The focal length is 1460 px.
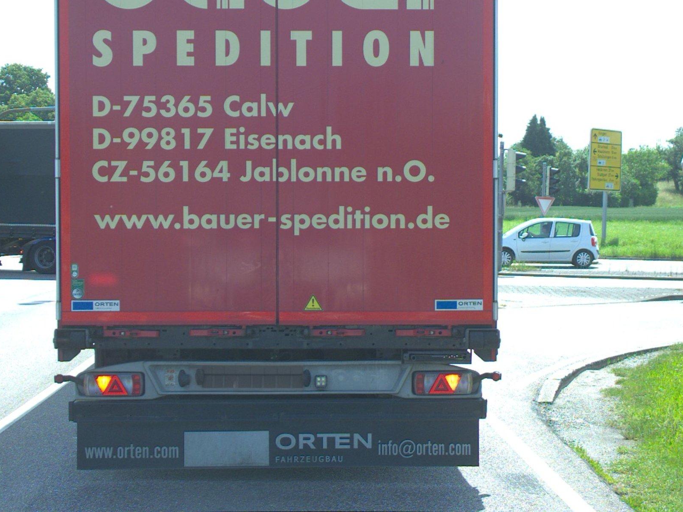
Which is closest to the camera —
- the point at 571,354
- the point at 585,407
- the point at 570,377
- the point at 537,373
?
the point at 585,407

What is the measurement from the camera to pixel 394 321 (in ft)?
27.5

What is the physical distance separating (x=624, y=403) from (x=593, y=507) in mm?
5237

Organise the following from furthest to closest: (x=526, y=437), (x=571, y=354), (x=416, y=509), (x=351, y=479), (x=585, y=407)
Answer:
(x=571, y=354), (x=585, y=407), (x=526, y=437), (x=351, y=479), (x=416, y=509)

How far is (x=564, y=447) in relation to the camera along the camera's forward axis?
33.4 ft

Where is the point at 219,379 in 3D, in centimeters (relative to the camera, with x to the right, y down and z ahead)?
(-71, 71, 854)

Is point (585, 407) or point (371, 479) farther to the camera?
point (585, 407)

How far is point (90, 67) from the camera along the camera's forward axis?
27.2ft

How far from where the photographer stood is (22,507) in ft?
25.9

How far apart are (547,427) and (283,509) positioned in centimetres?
377

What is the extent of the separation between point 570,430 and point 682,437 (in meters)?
1.03

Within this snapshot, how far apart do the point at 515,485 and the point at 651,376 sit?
22.2 ft

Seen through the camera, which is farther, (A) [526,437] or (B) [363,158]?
(A) [526,437]

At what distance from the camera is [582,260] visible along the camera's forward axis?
152 feet

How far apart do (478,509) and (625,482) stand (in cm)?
148

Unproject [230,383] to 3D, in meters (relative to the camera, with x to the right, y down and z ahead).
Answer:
(-0.65, 0.74, 8.57)

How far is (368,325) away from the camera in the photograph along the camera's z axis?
8379mm

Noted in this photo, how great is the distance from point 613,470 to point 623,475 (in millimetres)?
321

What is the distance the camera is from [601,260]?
4623 cm

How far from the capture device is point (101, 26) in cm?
828

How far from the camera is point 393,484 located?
8.67 meters

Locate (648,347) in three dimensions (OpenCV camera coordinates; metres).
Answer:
(3.95, 1.16, 18.88)

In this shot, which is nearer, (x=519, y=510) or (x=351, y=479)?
(x=519, y=510)
